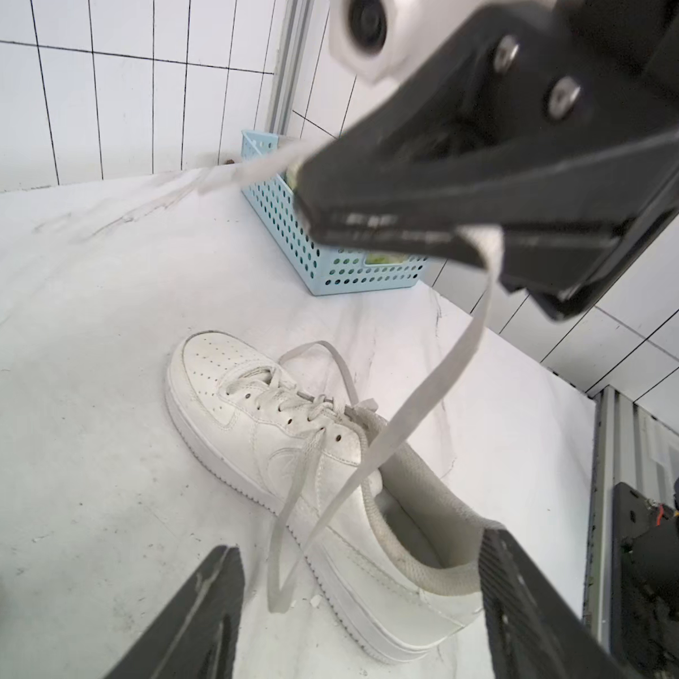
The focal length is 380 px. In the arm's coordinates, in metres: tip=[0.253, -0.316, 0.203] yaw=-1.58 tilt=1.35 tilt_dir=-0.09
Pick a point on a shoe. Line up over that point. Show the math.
Shoe: pixel (390, 548)
Going straight down, the gripper lands: below the picture
Gap right in the picture: about 0.062 m
Gap up in the picture: about 0.049 m
Picture right, in the arm's axes = (cos(yaw), sin(yaw)) = (cos(-1.58), sin(-1.58)) = (-0.009, -1.000)
Picture up, in the arm's axes = (-sin(yaw), cos(yaw)) = (1.000, -0.009)
Move = gap right * picture right + gap up * picture up = 0.062 * (-0.009, -1.000) + 0.049 * (1.000, -0.009) = (0.048, -0.062) m
Target = tip + move = (0.253, -0.316) + (0.048, -0.062) = (0.301, -0.378) m
Distance to move = sqrt(0.048^2 + (-0.062)^2) = 0.078 m
Lined up before the move (within 0.02 m)? 0.078 >= 0.02, so no
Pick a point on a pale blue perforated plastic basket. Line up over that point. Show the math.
Pale blue perforated plastic basket: pixel (334, 270)
Going straight down, the gripper lands: below the picture
Gap right in the picture: about 0.039 m
Gap up in the picture: about 0.363 m
Picture right, in the arm's axes = (cos(yaw), sin(yaw)) = (cos(-1.58), sin(-1.58)) = (-0.009, -1.000)
Picture up, in the arm's axes = (-sin(yaw), cos(yaw)) = (1.000, -0.009)
Move = gap right * picture right + gap up * picture up = 0.039 * (-0.009, -1.000) + 0.363 * (1.000, -0.009) = (0.363, -0.042) m
Target = tip + move = (0.253, -0.316) + (0.363, -0.042) = (0.616, -0.358) m
Distance to move = sqrt(0.363^2 + (-0.042)^2) = 0.365 m
Lined up before the move (within 0.02 m)? 0.365 >= 0.02, so no
